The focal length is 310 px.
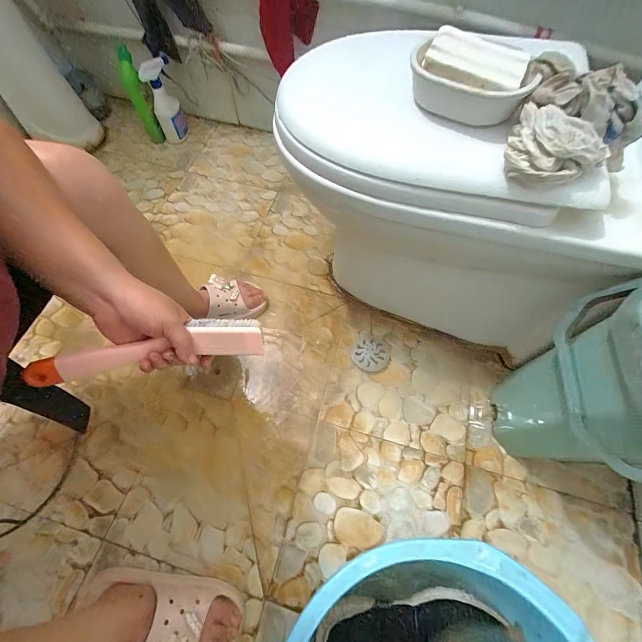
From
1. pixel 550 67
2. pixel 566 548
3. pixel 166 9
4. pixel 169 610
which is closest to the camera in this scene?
pixel 550 67

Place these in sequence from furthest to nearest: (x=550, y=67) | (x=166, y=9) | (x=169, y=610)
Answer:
(x=166, y=9), (x=169, y=610), (x=550, y=67)

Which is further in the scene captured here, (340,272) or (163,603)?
(340,272)

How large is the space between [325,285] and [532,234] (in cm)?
47.0

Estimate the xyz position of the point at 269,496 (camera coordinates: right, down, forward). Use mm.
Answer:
(-96, 327, 569)

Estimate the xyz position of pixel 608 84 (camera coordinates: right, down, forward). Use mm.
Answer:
(272, -224, 290)

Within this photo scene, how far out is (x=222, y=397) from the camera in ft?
2.124

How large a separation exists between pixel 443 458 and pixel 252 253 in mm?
649

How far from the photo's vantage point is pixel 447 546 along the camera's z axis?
390 millimetres

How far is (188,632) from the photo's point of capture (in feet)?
1.409

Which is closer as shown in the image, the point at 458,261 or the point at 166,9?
the point at 458,261

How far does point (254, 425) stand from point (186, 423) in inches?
5.41

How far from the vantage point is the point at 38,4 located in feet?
2.448

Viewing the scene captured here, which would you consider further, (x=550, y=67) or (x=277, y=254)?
(x=277, y=254)

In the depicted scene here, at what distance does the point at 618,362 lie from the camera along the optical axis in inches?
13.15

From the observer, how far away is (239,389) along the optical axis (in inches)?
25.76

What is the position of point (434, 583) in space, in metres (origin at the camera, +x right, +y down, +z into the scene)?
(0.172, 0.399, 0.464)

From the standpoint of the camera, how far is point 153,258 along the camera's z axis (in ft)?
1.591

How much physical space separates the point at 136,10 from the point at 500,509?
1.351m

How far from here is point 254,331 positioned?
324 mm

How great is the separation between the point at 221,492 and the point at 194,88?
106.4 centimetres

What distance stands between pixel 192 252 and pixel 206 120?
488mm

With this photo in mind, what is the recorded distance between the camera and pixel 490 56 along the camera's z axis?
35.4 centimetres
